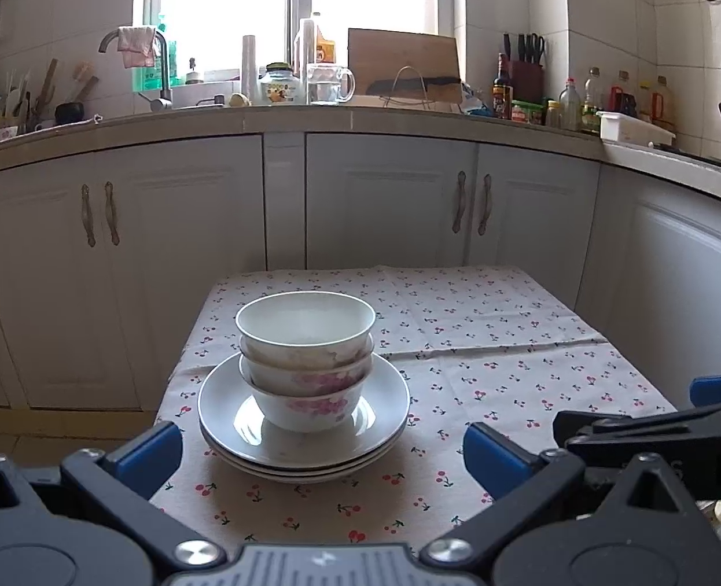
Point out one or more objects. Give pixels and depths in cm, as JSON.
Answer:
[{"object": "cherry-print cloth", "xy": [490, 364], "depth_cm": 49.5}]

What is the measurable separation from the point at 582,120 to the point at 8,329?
5.812ft

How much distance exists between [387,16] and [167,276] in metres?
1.170

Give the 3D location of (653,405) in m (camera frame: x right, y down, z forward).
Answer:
(0.345, 0.122, 0.407)

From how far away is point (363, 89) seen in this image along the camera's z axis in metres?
1.202

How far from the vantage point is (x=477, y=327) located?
1.908 feet

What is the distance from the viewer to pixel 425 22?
1.346 metres

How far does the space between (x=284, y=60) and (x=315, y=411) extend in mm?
1364

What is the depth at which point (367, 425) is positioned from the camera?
34.5 cm

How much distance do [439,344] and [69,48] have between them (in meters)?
1.444

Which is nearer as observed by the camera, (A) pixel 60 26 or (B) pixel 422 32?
(A) pixel 60 26

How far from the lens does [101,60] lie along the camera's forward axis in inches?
41.86

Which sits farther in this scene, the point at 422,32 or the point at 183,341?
the point at 422,32

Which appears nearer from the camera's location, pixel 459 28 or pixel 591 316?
pixel 591 316

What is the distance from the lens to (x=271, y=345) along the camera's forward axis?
29.2 cm

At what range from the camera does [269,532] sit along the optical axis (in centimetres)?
27.2

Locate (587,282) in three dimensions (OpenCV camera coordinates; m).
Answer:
(0.636, -0.040, 1.091)

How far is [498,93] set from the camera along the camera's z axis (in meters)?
1.269
